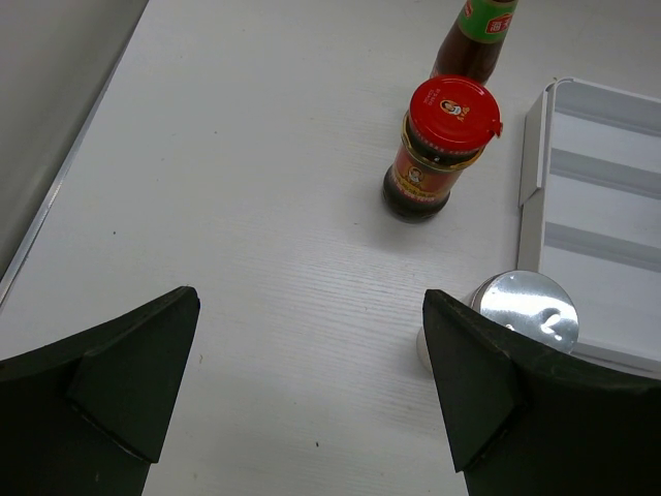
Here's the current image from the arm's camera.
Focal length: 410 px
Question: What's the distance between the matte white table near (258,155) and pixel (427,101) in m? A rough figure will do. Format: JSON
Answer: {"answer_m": 0.20}

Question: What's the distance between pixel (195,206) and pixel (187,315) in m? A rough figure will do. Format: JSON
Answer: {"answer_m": 0.29}

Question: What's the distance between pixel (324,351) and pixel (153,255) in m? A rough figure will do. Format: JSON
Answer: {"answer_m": 0.19}

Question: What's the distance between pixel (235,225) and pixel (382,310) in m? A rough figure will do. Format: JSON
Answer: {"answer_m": 0.16}

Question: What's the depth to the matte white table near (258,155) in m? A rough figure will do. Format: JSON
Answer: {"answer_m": 0.43}

